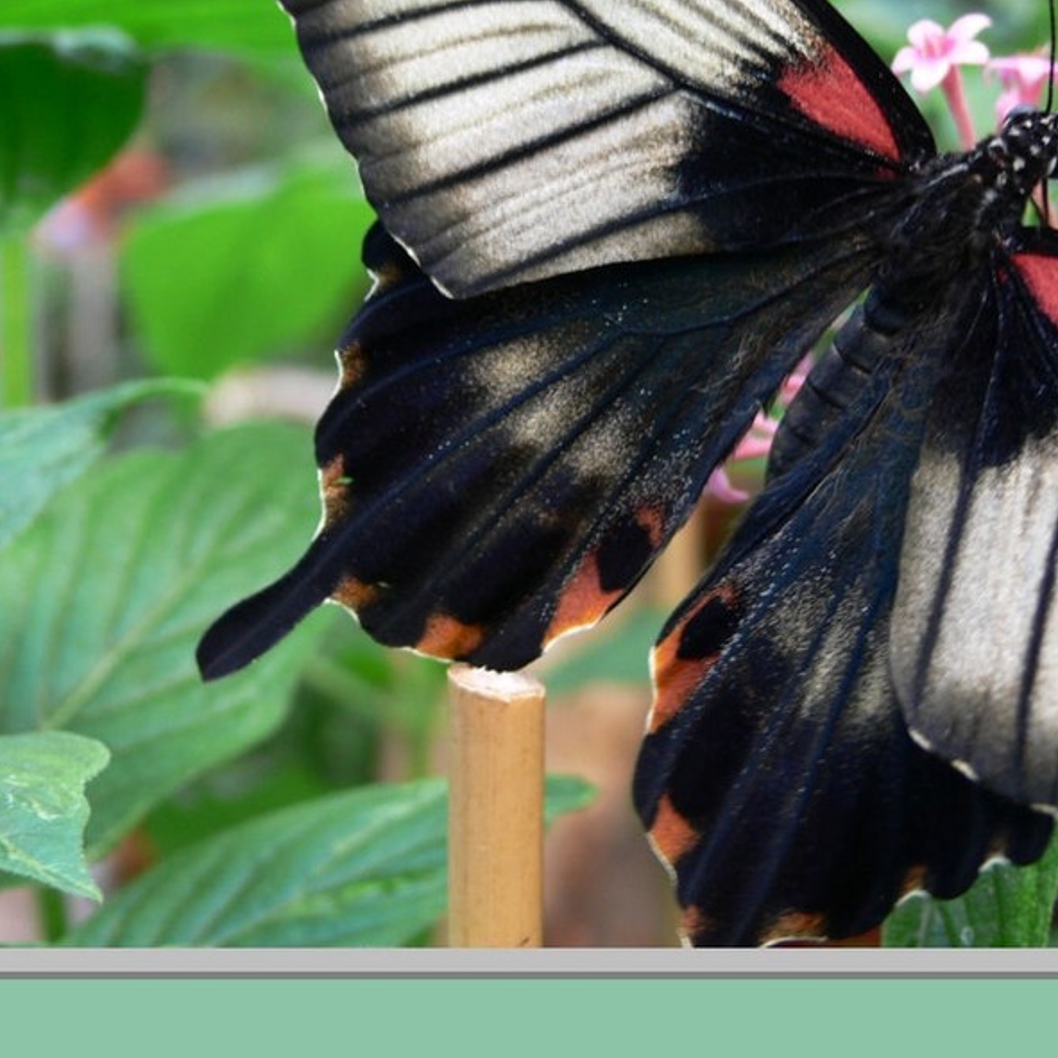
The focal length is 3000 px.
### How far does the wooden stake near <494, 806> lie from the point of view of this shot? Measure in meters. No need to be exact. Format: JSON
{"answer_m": 0.24}

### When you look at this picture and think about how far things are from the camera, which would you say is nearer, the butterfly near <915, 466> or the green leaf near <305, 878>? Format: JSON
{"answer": "butterfly"}

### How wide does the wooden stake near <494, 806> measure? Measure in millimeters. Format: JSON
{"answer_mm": 7}

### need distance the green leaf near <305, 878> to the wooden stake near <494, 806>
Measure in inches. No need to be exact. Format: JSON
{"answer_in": 2}

